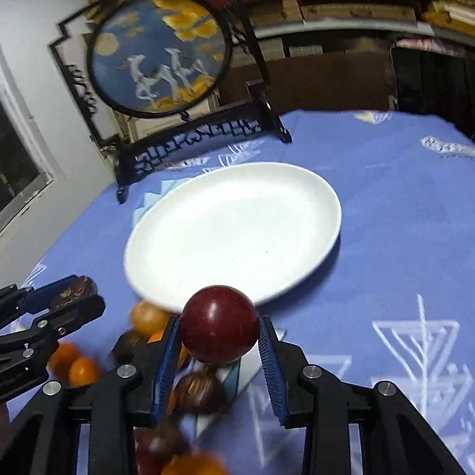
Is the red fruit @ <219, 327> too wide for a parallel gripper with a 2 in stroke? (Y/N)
N
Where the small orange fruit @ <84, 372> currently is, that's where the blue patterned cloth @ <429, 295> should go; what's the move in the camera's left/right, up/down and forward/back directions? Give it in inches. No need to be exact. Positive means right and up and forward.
-13, -3, +1
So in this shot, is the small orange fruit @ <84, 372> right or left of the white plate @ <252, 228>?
left
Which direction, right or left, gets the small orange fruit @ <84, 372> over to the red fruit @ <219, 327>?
right
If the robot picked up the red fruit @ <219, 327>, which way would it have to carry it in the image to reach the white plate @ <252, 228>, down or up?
up
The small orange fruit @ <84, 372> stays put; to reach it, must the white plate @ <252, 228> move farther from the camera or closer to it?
closer
